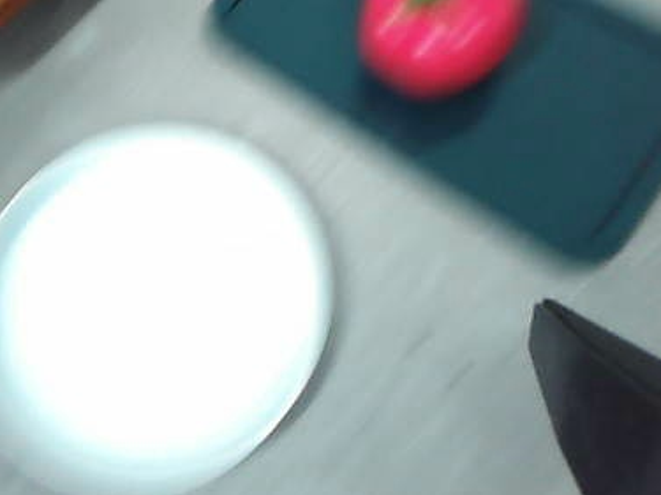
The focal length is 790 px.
From which side should air be blown at the tomato at column 445, row 7 to move it away from the photo's middle, right or left? Left
Would the dark tray at column 566, row 143 have to move leftward in the picture to reach its centre? Yes
